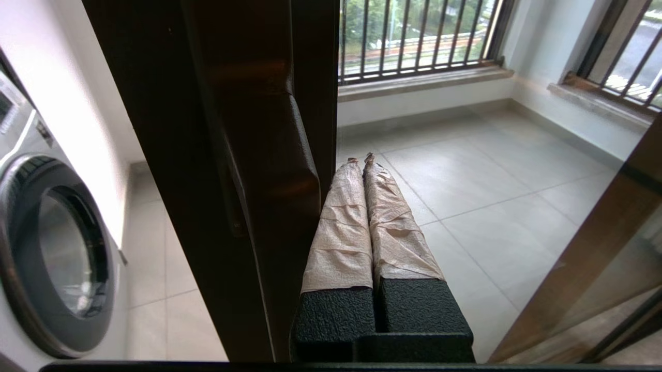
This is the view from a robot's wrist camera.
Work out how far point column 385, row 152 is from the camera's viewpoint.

1911 mm

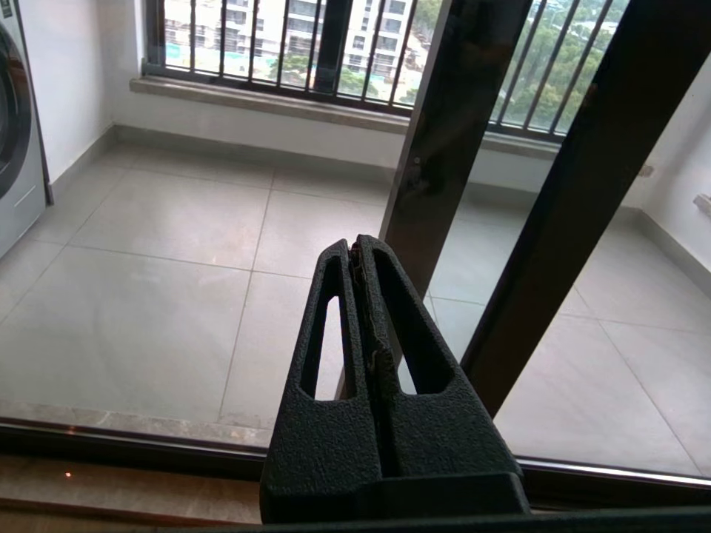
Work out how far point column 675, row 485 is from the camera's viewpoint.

1116 mm

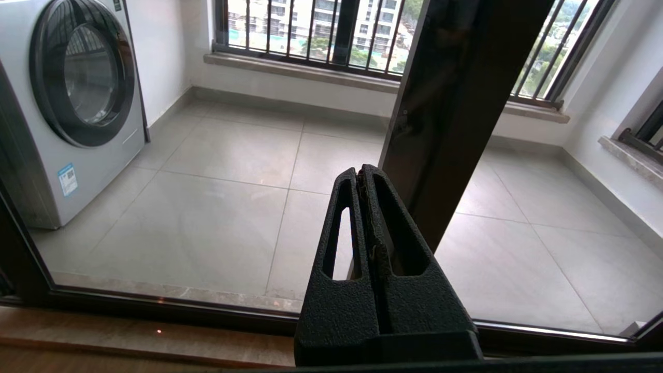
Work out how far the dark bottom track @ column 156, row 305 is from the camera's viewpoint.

915 mm

